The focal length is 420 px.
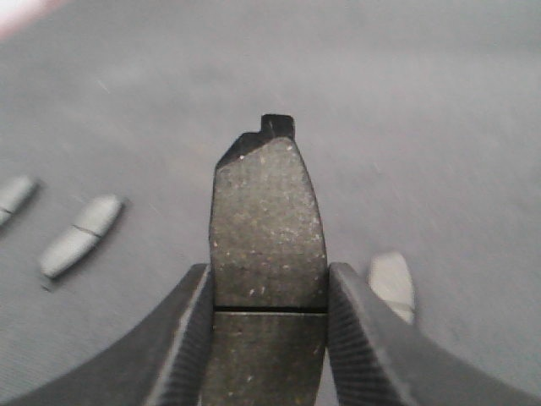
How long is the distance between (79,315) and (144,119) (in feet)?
0.940

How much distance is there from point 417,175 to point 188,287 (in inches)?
14.68

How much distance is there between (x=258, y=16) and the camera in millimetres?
759

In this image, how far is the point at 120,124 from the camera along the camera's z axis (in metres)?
0.568

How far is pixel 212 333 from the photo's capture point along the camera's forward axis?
0.117 meters

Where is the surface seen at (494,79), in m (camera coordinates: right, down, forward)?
(0.287, -0.140, 0.535)

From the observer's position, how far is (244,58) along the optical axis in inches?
25.78

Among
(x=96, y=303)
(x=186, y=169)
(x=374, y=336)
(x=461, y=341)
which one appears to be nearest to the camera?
(x=374, y=336)

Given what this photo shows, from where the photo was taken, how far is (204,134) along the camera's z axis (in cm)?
52.9

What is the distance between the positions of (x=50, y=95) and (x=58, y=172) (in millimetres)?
201

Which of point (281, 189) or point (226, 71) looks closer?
point (281, 189)

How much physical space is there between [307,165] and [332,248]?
116mm

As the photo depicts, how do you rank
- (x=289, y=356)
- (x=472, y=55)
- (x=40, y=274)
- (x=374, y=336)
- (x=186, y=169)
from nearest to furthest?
(x=374, y=336)
(x=289, y=356)
(x=40, y=274)
(x=186, y=169)
(x=472, y=55)

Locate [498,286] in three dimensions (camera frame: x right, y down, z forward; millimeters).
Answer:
(184, 78, 337)

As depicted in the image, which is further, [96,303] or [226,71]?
[226,71]

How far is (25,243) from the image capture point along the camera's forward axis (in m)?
0.438

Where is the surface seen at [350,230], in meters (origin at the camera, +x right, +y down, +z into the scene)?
(0.077, 0.039, 0.395)

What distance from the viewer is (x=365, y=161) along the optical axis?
458mm

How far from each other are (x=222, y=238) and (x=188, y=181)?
360 millimetres

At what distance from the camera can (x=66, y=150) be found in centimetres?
54.1

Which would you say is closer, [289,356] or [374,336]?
[374,336]

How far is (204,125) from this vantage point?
54.2 cm

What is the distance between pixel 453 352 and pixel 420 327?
0.089 feet
